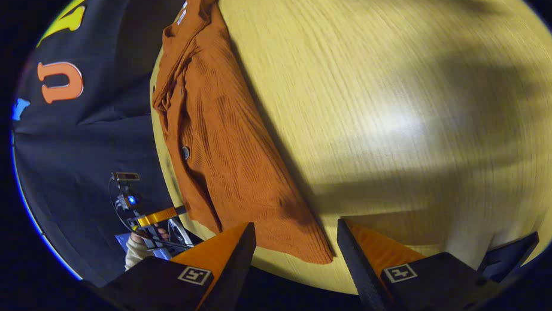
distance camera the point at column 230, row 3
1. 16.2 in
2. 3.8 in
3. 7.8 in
3

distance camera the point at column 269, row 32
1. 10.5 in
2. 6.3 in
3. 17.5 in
2

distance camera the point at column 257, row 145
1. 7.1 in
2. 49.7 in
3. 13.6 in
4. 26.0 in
1

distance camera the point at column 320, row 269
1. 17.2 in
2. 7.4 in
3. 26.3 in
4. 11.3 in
2

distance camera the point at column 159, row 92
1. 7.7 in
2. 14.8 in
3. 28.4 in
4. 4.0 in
2

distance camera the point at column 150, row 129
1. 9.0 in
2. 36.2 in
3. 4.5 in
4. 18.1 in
2

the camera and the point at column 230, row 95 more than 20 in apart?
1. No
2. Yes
1

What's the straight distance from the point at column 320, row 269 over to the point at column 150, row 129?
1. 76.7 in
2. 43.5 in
2

